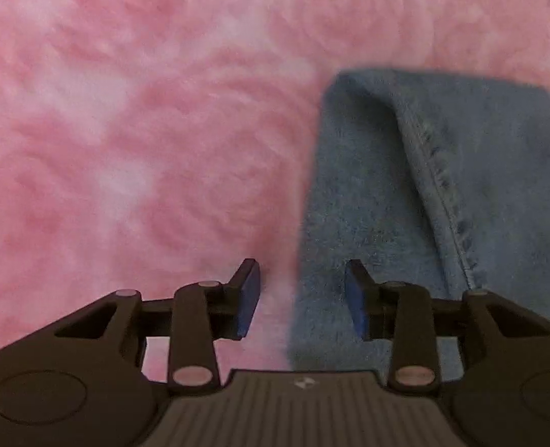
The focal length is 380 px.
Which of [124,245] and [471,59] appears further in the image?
[471,59]

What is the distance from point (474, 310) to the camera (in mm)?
84

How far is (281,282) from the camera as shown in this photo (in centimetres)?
15.9

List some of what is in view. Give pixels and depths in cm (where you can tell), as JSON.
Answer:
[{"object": "pink blanket", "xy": [119, 66], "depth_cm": 15.6}, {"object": "jeans", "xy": [454, 188]}]

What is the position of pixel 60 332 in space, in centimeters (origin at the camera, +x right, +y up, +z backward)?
(-5.2, -2.7, -8.0)

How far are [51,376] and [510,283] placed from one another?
20.1 cm

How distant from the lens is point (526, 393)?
54 mm

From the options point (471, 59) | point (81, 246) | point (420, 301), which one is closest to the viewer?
point (420, 301)

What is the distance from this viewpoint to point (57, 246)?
135 mm

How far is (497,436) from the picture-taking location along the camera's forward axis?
0.047 m

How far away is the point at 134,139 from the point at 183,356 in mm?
106

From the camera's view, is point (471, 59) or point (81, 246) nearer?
point (81, 246)

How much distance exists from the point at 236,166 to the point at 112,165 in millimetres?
53

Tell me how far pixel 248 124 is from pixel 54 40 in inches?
4.24

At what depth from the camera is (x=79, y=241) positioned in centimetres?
13.8

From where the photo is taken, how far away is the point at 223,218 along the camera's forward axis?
15.9 centimetres

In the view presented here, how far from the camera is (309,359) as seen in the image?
0.501ft

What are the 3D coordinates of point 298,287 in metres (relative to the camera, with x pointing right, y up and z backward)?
(0.009, -0.027, -0.158)
